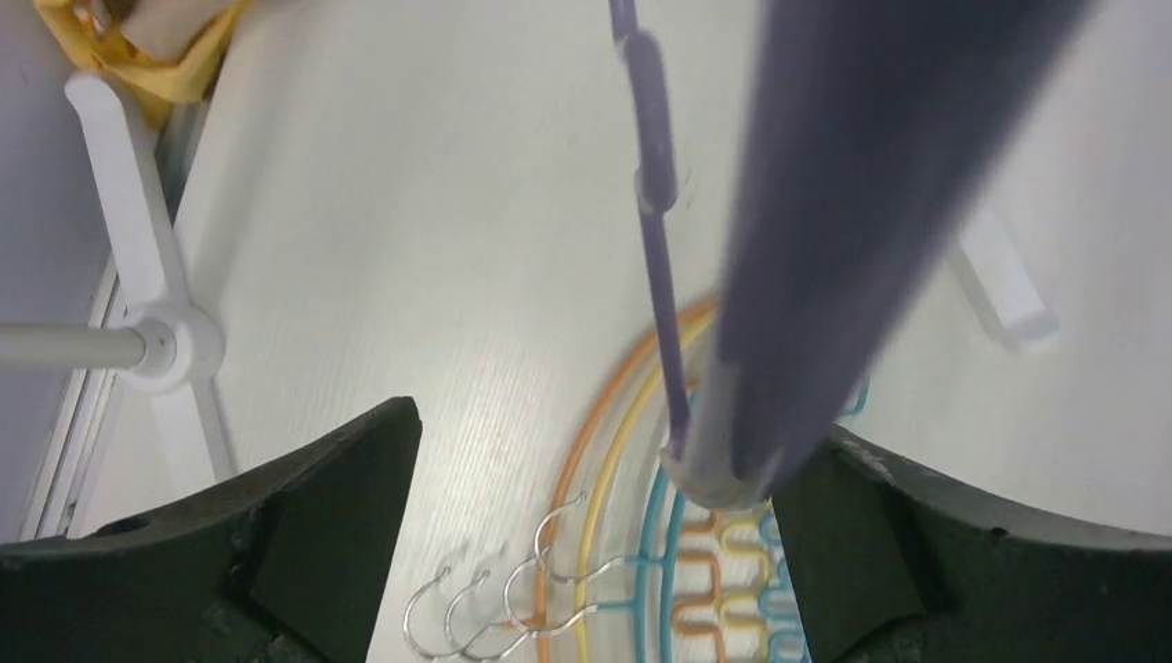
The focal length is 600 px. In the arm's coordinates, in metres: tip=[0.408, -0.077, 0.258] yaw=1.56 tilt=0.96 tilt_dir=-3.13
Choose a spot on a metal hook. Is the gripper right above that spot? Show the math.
Metal hook: pixel (624, 560)
Spot straight below the gripper: (603, 388)
Offset right in the image ≈ 0.012 m
Offset up in the image ≈ -0.110 m
Image right, in the arm's axes = (cos(yaw), sin(yaw)) = (cos(1.56), sin(1.56)) = (0.011, 1.000)
Image up, in the arm's axes = (-sin(yaw), cos(yaw)) = (-1.000, 0.011)
Move = offset right × image right + offset up × image up = 0.012 × (0.011, 1.000) + (-0.110) × (-1.000, 0.011) = (0.110, 0.011) m
New position = tip + move = (0.408, -0.077) + (0.110, 0.011) = (0.518, -0.066) m
Length of the move = √(0.110² + 0.011²) = 0.111 m
Lined up (within 0.02 m)? 0.111 ≥ 0.02, so no
